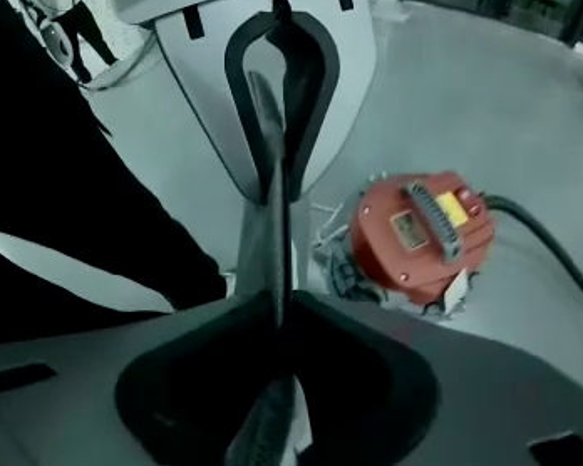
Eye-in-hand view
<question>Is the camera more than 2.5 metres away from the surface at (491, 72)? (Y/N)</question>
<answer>N.</answer>
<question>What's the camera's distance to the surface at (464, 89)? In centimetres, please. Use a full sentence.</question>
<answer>The distance from the camera to the surface at (464, 89) is 111.1 centimetres.</answer>
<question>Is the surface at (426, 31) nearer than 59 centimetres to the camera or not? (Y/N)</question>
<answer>N.</answer>
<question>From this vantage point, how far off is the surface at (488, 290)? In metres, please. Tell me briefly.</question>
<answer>The depth of the surface at (488, 290) is 0.781 metres.</answer>
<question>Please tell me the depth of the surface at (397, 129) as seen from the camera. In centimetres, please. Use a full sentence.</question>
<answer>The surface at (397, 129) has a depth from the camera of 108.5 centimetres.</answer>
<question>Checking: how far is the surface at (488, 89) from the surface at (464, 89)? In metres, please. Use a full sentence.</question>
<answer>The vector from the surface at (488, 89) to the surface at (464, 89) has a length of 0.168 metres.</answer>
